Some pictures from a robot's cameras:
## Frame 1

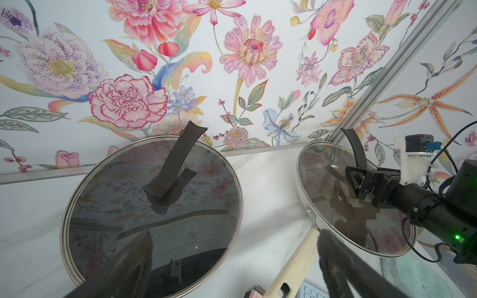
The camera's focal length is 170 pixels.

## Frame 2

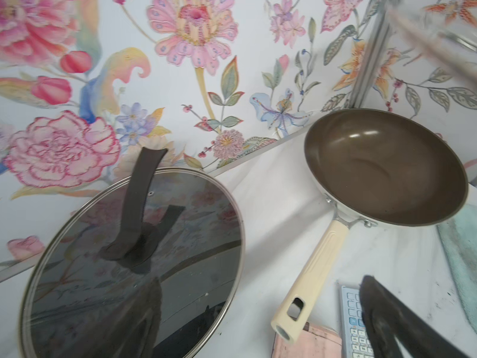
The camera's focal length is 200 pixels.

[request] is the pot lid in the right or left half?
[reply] Left.
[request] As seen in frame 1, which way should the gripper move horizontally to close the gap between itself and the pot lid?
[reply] Right.
